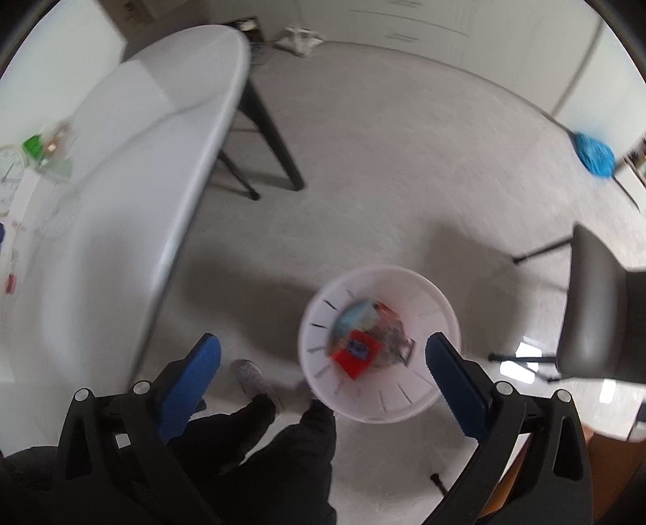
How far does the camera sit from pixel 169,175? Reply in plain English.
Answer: The depth is 202 mm.
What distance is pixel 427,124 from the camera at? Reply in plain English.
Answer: Roughly 1014 mm from the viewpoint.
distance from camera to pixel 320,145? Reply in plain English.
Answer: I'd estimate 1052 mm.
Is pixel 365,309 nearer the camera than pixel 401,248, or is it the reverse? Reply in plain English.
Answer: Pixel 365,309 is nearer the lens.
